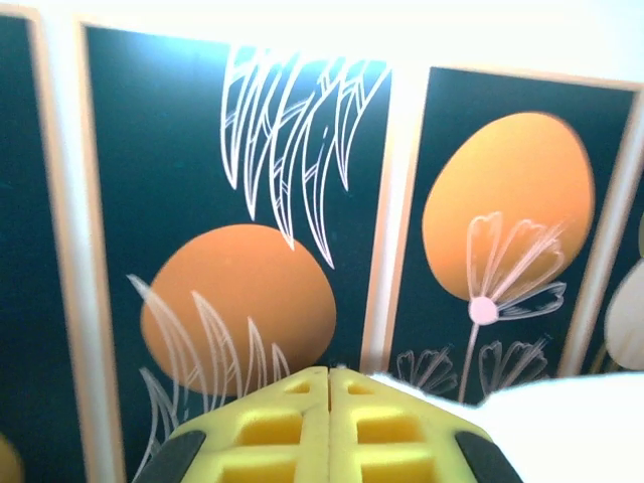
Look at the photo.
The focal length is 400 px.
Prompt: In terms of depth, which comes first from the camera: the point at column 374, row 332 or the point at column 305, row 138?
Response: The point at column 305, row 138 is nearer.

Prompt: How far apart, point to point, are the point at column 309, row 113 and the point at column 414, row 44?
Response: I get 13.9 centimetres.

Prompt: I need the actual distance from the point at column 374, row 332 to the point at column 629, row 124, not the on-screen one.
Response: That's roughly 44.4 centimetres.

Prompt: The point at column 595, row 93 further away than the point at column 414, row 44?
Response: yes

Prompt: What distance is the point at column 629, row 124 from the camera at?
Response: Its depth is about 53.2 centimetres.

Prompt: What's the camera's distance to the point at column 309, row 113?
Response: Depth: 42.9 centimetres.

